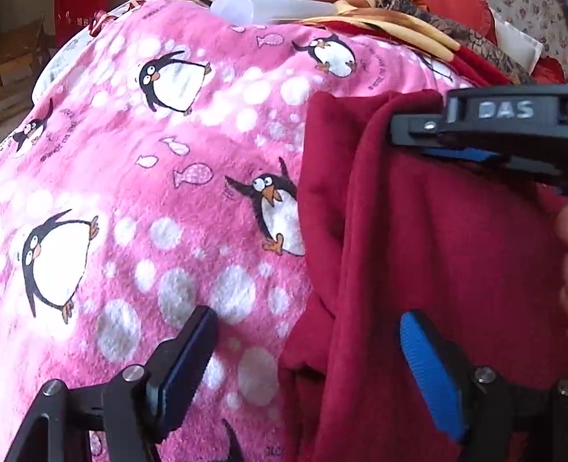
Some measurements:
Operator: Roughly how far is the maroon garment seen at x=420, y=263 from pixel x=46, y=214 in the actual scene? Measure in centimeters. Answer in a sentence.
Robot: distance from the maroon garment seen at x=420, y=263 to pixel x=46, y=214 is roughly 18.6 centimeters
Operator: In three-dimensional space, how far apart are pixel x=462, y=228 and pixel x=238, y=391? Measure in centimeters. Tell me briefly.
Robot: The distance from pixel x=462, y=228 to pixel x=238, y=391 is 13.4 centimeters.
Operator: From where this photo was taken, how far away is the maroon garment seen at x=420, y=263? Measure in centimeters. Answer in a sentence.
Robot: Measured from the camera, the maroon garment seen at x=420, y=263 is 13.3 centimeters away.
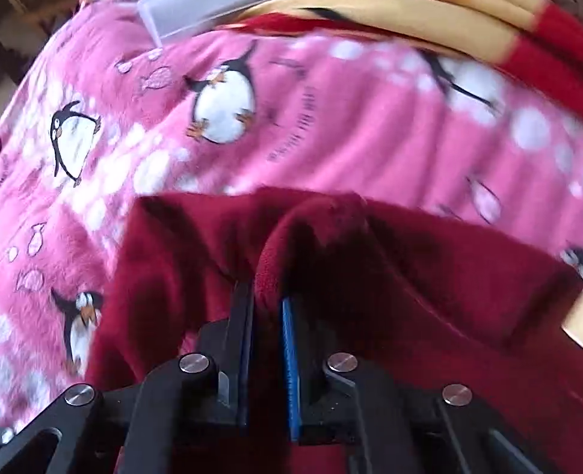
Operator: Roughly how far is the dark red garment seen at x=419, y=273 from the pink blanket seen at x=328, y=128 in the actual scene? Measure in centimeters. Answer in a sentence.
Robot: distance from the dark red garment seen at x=419, y=273 to the pink blanket seen at x=328, y=128 is roughly 7.1 centimeters
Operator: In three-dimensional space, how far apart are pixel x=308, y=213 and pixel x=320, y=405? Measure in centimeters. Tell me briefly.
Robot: The distance from pixel x=308, y=213 to pixel x=320, y=405 is 6.5 centimeters.
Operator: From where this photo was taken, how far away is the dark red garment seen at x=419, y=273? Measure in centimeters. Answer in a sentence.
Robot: Measured from the camera, the dark red garment seen at x=419, y=273 is 12.9 centimeters away.
